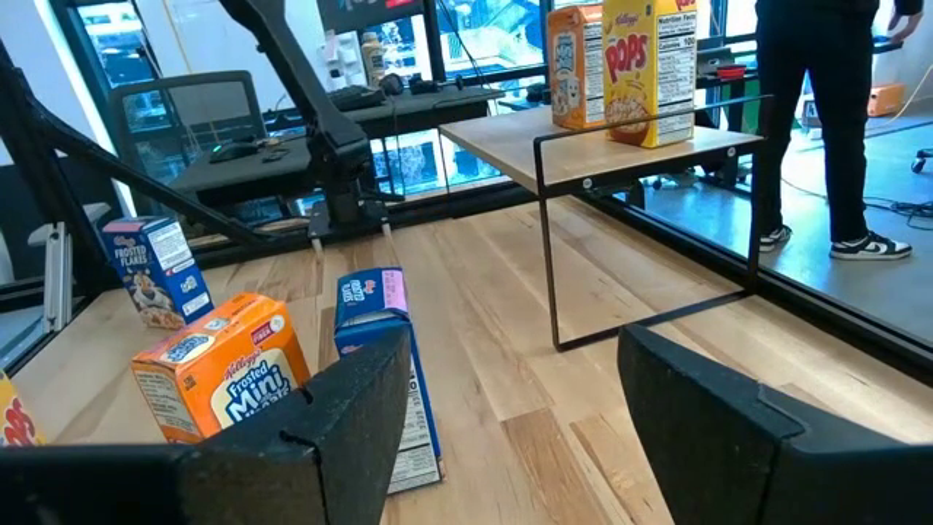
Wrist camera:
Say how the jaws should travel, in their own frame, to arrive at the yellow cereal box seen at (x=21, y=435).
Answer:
277 mm to the left, 134 mm down and 126 mm forward
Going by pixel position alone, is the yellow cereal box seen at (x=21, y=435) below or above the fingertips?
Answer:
below
